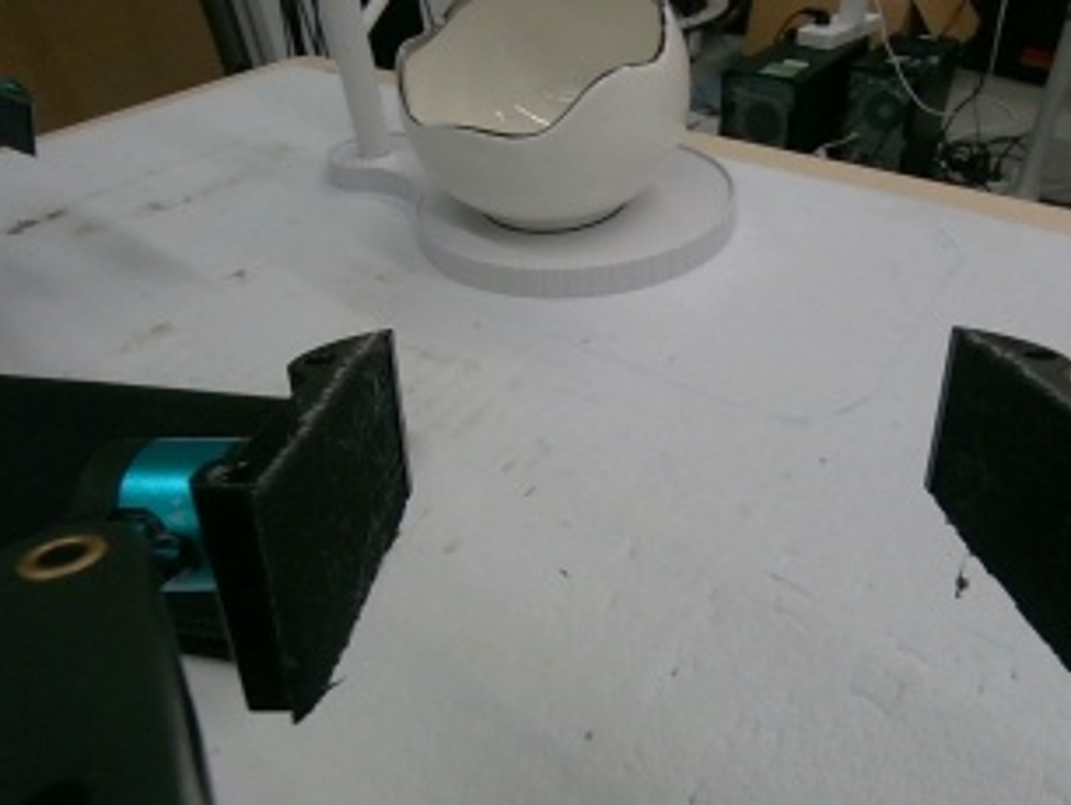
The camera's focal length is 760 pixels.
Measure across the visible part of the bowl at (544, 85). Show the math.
Physical size ≈ 12.5 cm
Opposite edges: (404, 115), (684, 115)
Apparent size = 684 - 404 = 280 px
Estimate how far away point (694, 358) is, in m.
0.306
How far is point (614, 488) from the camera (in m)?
0.253
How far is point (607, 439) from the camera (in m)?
0.272
